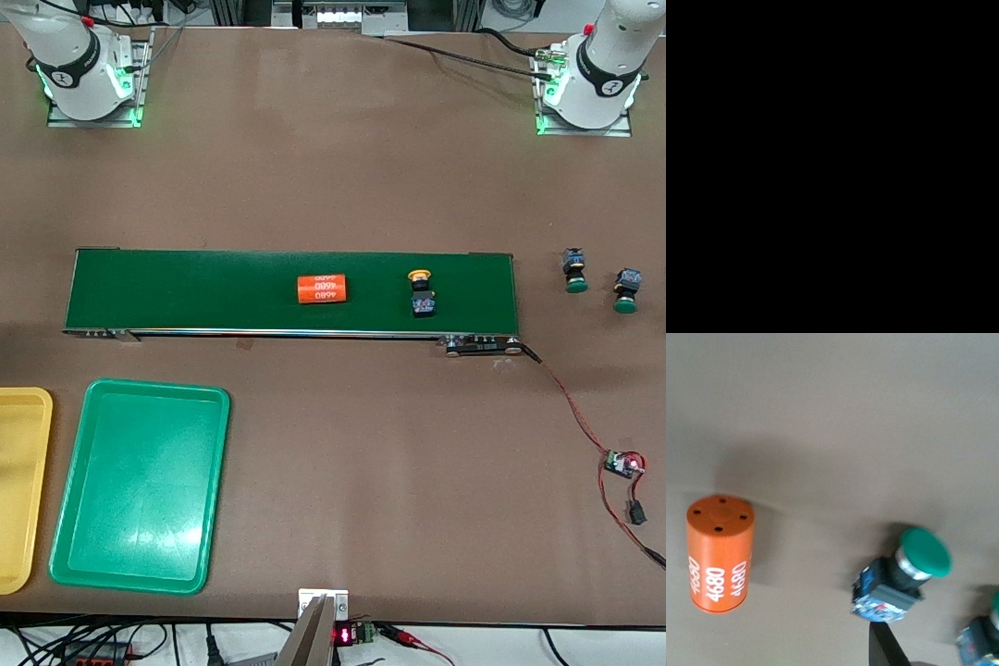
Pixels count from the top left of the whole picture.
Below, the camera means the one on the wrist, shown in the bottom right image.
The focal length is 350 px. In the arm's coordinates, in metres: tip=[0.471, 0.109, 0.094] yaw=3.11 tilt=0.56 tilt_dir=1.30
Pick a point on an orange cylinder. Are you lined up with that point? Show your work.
Orange cylinder: pixel (719, 554)
Spot straight below the gripper: (796, 503)
Error right in the picture ≈ -0.047 m
Error up in the picture ≈ -0.016 m
Picture right, in the arm's axes = (cos(yaw), sin(yaw)) = (cos(3.11), sin(3.11)) = (-1.000, 0.032)
Picture up, in the arm's axes = (-sin(yaw), cos(yaw)) = (-0.032, -1.000)
Move = error right × picture right + error up × picture up = -0.047 × (-1.000, 0.032) + (-0.016) × (-0.032, -1.000) = (0.048, 0.014) m
Target = tip + move = (0.471, 0.109) + (0.048, 0.014) = (0.519, 0.123) m
Length of the move = √(0.048² + 0.014²) = 0.050 m
Lined up (within 0.02 m)? 0.050 ≥ 0.02, so no
